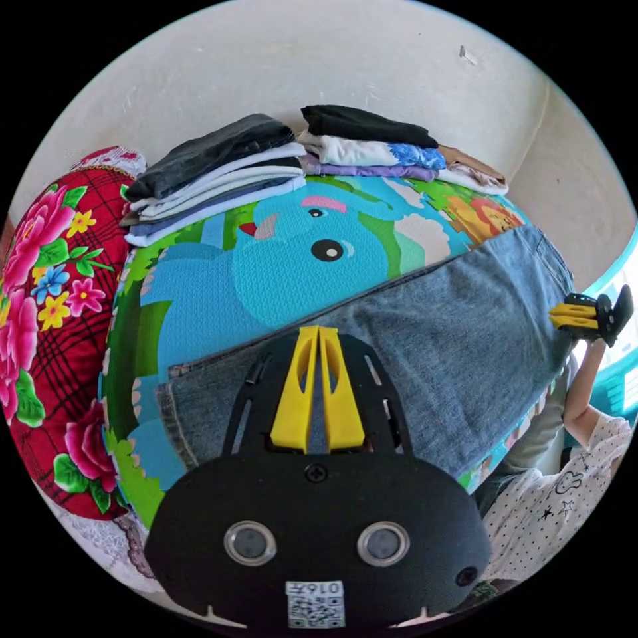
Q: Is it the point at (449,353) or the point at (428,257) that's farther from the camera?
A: The point at (428,257).
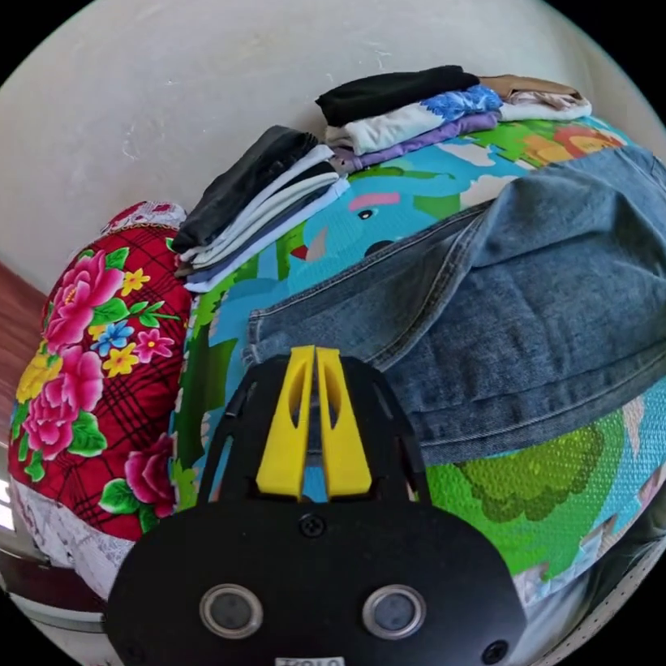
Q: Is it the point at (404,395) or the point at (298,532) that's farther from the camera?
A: The point at (404,395).
